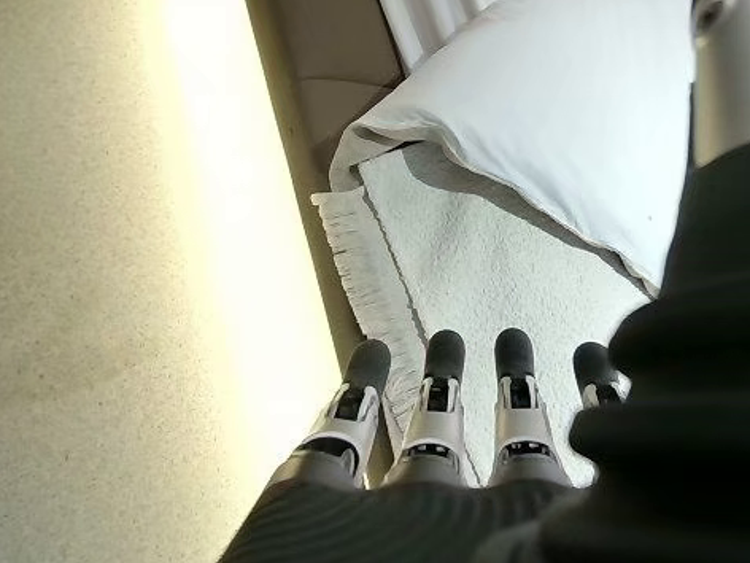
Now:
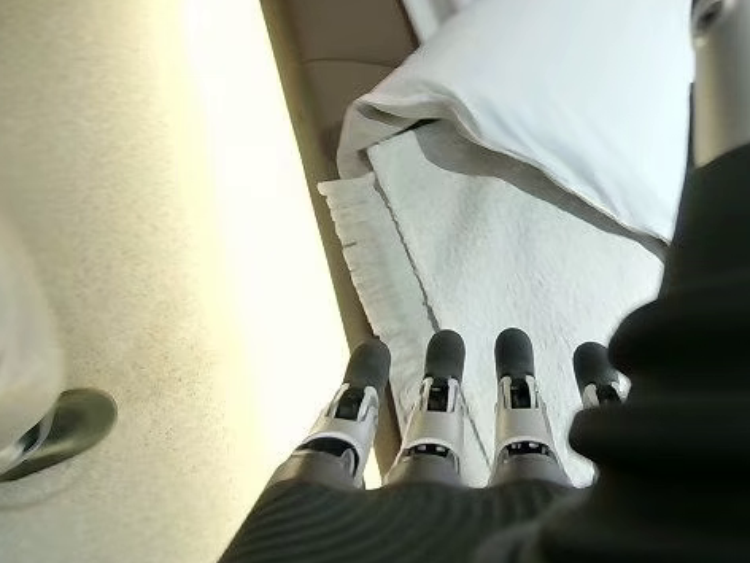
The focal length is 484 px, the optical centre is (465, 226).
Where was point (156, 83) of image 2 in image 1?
[144, 88]
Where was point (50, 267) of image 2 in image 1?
[45, 268]
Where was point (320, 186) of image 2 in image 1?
[312, 197]
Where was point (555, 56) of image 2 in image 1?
[530, 90]
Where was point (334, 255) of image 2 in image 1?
[322, 261]
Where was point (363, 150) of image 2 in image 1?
[354, 165]
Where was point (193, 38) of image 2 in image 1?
[180, 45]
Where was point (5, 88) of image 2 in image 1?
out of view
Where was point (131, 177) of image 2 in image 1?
[121, 180]
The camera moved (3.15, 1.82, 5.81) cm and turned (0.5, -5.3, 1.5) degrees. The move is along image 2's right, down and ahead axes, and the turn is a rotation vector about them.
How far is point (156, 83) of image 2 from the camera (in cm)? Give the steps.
Same point in image 1: (144, 88)
Lens distortion: small
With the camera's turn undone = (144, 88) rotated by (-0.5, 5.3, -1.5) degrees = (202, 107)
Shift in x = 202 − 156 = 46 px
Pixels from centre = 202 − 465 = -263 px
Depth = (focal length × move right − pixels from centre × move ahead) / shift = (484 × 3.15 − (-263) × 5.81) / 46 = (1524.6 − (-1528.03)) / 46 = 3052.63 / 46 = 66.4 cm
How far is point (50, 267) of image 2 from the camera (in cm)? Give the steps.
Same point in image 1: (45, 268)
Lens distortion: small
With the camera's turn undone = (45, 268) rotated by (-0.5, 5.3, -1.5) degrees = (119, 279)
Shift in x = 119 − 50 = 69 px
Pixels from centre = 119 − 465 = -346 px
Depth = (focal length × move right − pixels from centre × move ahead) / shift = (484 × 3.15 − (-346) × 5.81) / 69 = (1524.6 − (-2010.26)) / 69 = 3534.86 / 69 = 51.2 cm
